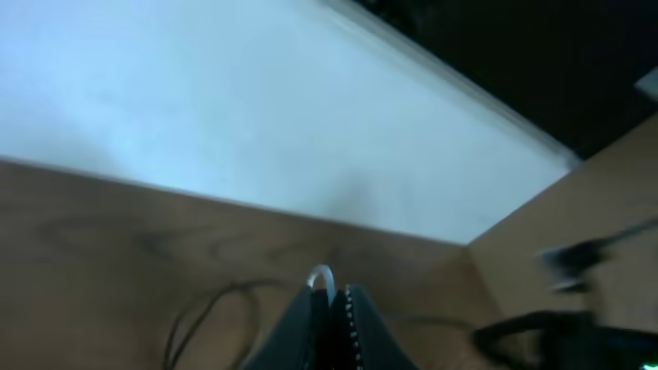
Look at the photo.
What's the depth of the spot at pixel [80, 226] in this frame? 0.433 m
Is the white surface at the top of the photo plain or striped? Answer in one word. Plain
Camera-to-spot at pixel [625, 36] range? 0.634 m
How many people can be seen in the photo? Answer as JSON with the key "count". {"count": 0}
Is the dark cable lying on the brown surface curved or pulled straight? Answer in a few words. It is curved.
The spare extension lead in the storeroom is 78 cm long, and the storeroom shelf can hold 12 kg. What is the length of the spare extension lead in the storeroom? The spare extension lead is 78 cm long.
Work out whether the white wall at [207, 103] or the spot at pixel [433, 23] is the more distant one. the spot at pixel [433, 23]
